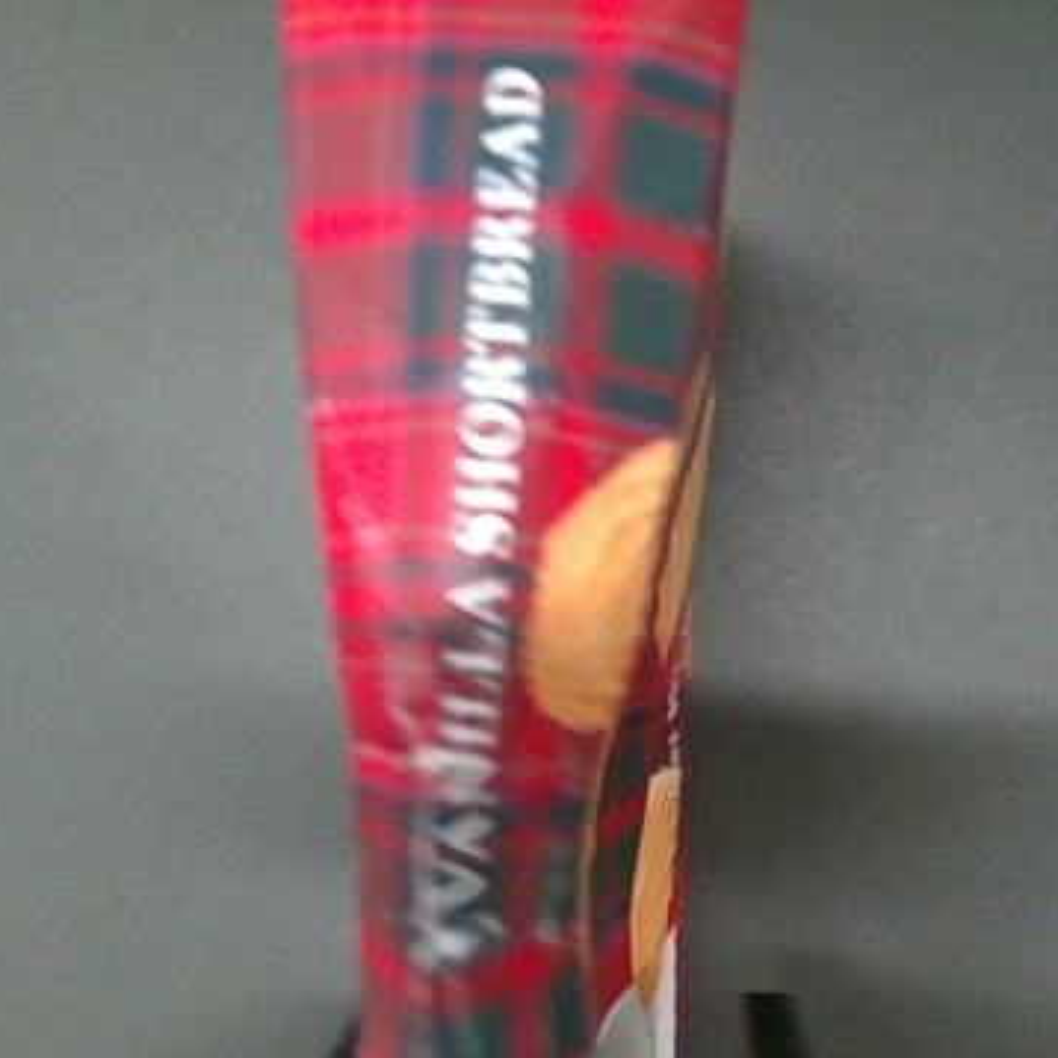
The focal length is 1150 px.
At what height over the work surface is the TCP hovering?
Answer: 4.2 centimeters
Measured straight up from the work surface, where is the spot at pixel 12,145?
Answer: 0.0 centimeters
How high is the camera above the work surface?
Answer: 20.3 centimeters
